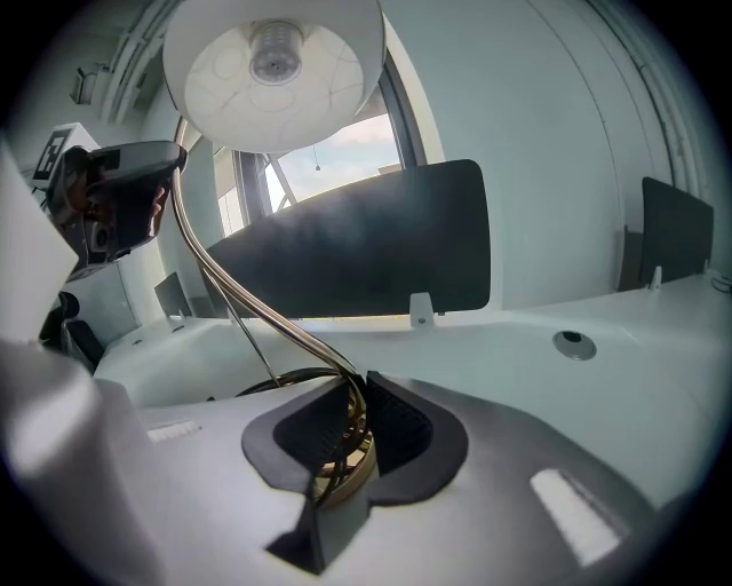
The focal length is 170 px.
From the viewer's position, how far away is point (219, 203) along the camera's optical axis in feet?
1.962

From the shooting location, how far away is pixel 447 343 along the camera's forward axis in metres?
0.237

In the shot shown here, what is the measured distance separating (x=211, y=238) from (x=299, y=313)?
0.750m

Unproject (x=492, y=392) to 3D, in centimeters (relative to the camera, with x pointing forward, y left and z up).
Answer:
(14.3, -13.4, -10.8)

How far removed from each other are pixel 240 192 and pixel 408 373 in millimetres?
974

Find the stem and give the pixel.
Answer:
(225, 278)

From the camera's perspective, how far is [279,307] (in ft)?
1.263

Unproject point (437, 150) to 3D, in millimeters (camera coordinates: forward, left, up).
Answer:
(290, -152, 294)

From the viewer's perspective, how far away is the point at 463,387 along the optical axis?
161mm

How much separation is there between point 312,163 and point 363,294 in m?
0.672

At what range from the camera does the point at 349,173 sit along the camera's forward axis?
61.5 centimetres

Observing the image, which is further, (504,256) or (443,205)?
(504,256)

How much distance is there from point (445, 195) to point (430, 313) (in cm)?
18.9

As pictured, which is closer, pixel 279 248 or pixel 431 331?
pixel 431 331

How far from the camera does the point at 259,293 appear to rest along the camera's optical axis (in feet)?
1.288

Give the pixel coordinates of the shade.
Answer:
[273,68]

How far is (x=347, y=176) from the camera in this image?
0.622 meters

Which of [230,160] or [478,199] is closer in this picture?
[478,199]

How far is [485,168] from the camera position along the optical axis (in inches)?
9.60
